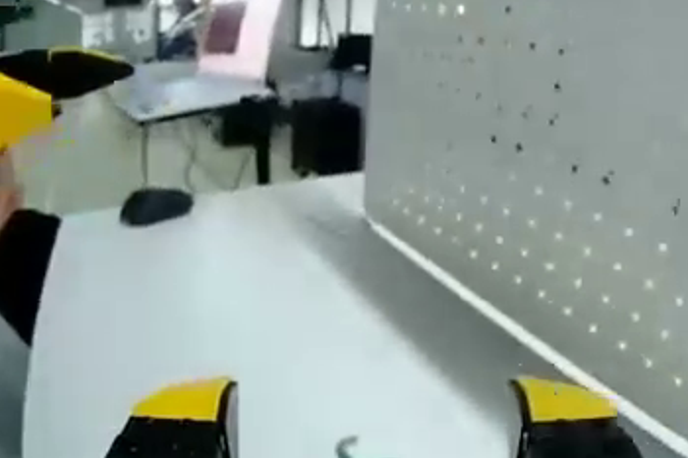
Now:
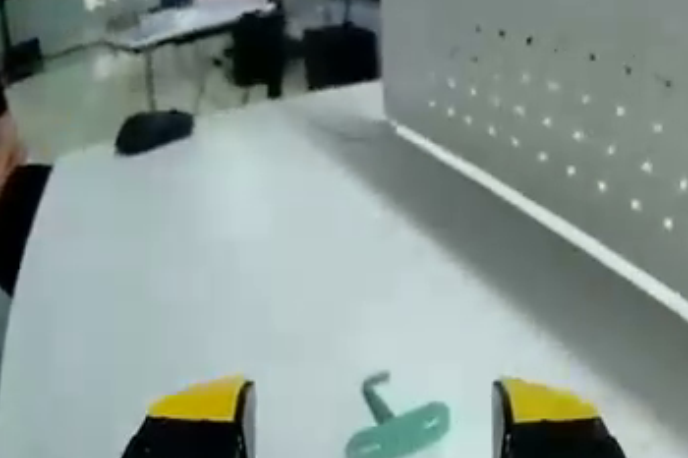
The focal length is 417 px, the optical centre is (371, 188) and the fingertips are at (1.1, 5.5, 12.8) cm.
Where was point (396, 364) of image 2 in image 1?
[364, 431]
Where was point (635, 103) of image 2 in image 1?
[604, 246]
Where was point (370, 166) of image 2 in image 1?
[349, 260]
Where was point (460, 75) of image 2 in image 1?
[441, 193]
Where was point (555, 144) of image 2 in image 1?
[529, 270]
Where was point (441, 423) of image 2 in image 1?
out of view
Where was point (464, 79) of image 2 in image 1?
[445, 198]
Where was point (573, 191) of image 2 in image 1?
[541, 311]
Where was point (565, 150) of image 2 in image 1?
[537, 276]
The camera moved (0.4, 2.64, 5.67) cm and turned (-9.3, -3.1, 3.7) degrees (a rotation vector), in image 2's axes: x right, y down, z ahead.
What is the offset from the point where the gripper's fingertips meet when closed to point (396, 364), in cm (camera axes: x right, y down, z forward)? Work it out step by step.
Match in image 1: (364, 431)
Lens distortion: too large to triangulate
Depth ≈ 18.9 cm
Right of the camera ≈ 1.2 cm
Down from the camera ≈ 8.5 cm
Offset = (right, down, depth) - fingertips = (1.2, 8.5, 18.9) - (1.1, 5.5, 12.8) = (0.1, 3.0, 6.1) cm
Between the fingers? no
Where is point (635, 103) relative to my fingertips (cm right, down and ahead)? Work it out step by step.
Match in image 1: (604, 246)
Lens distortion: too large to triangulate
Depth ≈ 19.9 cm
Right of the camera ≈ 15.0 cm
Down from the camera ≈ -4.9 cm
Offset = (right, down, depth) - fingertips = (15.0, -4.9, 19.9) - (1.1, 5.5, 12.8) = (13.9, -10.4, 7.1) cm
Between the fingers? no
